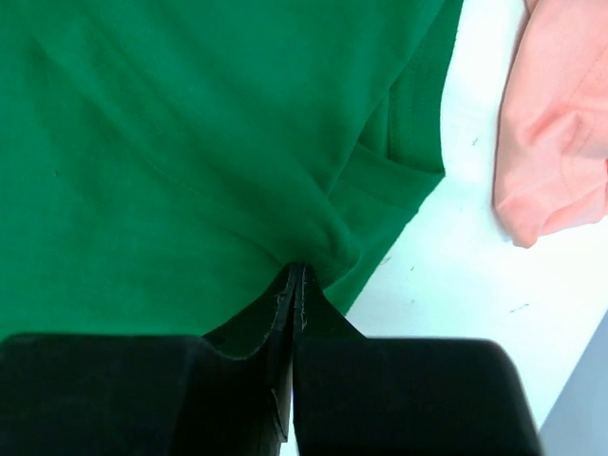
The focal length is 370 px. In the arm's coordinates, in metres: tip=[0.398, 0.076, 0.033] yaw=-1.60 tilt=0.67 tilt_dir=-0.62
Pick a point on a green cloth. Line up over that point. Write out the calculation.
Green cloth: pixel (197, 146)
Going straight down, the gripper lands at: (283, 255)
Offset right in the picture ≈ -0.035 m
Offset up in the picture ≈ 0.051 m
Picture right, in the arm's axes = (cos(yaw), sin(yaw)) = (cos(-1.60), sin(-1.60)) = (-0.029, -1.000)
Picture up, in the arm's axes = (-sin(yaw), cos(yaw)) = (1.000, -0.029)
Move = offset right · picture right + offset up · picture up = -0.035 · (-0.029, -1.000) + 0.051 · (1.000, -0.029) = (0.052, 0.034) m
New position = tip + move = (0.398, 0.076) + (0.052, 0.034) = (0.450, 0.110) m
Distance to move = √(0.052² + 0.034²) = 0.062 m
Lined up already (within 0.02 m)? 0.062 ≥ 0.02, so no
